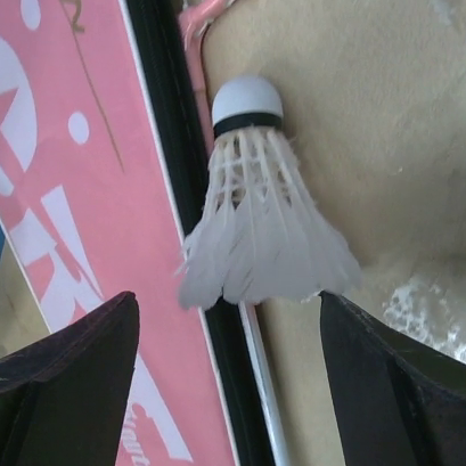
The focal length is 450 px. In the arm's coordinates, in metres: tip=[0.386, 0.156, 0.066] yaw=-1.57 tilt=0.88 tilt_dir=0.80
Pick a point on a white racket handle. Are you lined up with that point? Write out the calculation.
White racket handle: pixel (258, 354)
Where the gripper would land, going straight down: (228, 302)
Gap right in the picture ≈ -0.018 m, after correcting for the viewing angle (in raw pixels, the point is right of the landing spot)
Gap up in the picture ≈ -0.045 m
Picture right, in the arm's axes = (cos(yaw), sin(yaw)) = (cos(-1.57), sin(-1.57)) = (0.001, -1.000)
Picture up, in the arm's axes = (-sin(yaw), cos(yaw)) = (1.000, 0.001)
Move = gap right * picture right + gap up * picture up = -0.018 * (0.001, -1.000) + (-0.045) * (1.000, 0.001) = (-0.045, 0.018) m
Target = tip + move = (0.386, 0.156) + (-0.045, 0.018) = (0.341, 0.174) m
Distance to move = sqrt((-0.045)^2 + 0.018^2) = 0.048 m
Lined up (within 0.02 m)? 0.048 >= 0.02, so no
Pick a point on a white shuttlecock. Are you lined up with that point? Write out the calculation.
White shuttlecock: pixel (262, 244)
Where the gripper would land, going straight down: (228, 302)
Gap right in the picture ≈ 0.012 m
Gap up in the picture ≈ 0.022 m
Picture right, in the arm's axes = (cos(yaw), sin(yaw)) = (cos(-1.57), sin(-1.57)) = (0.001, -1.000)
Picture up, in the arm's axes = (-sin(yaw), cos(yaw)) = (1.000, 0.001)
Move = gap right * picture right + gap up * picture up = 0.012 * (0.001, -1.000) + 0.022 * (1.000, 0.001) = (0.022, -0.012) m
Target = tip + move = (0.386, 0.156) + (0.022, -0.012) = (0.408, 0.144) m
Distance to move = sqrt(0.022^2 + (-0.012)^2) = 0.025 m
Lined up (within 0.02 m)? 0.025 >= 0.02, so no
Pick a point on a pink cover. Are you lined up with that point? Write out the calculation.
Pink cover: pixel (26, 52)
Where the gripper would land, going straight down: (228, 302)
Gap right in the picture ≈ -0.153 m
Gap up in the picture ≈ 0.089 m
Picture right, in the arm's axes = (cos(yaw), sin(yaw)) = (cos(-1.57), sin(-1.57)) = (0.001, -1.000)
Picture up, in the arm's axes = (-sin(yaw), cos(yaw)) = (1.000, 0.001)
Move = gap right * picture right + gap up * picture up = -0.153 * (0.001, -1.000) + 0.089 * (1.000, 0.001) = (0.089, 0.153) m
Target = tip + move = (0.386, 0.156) + (0.089, 0.153) = (0.475, 0.309) m
Distance to move = sqrt(0.089^2 + 0.153^2) = 0.177 m
Lined up (within 0.02 m)? 0.177 >= 0.02, so no
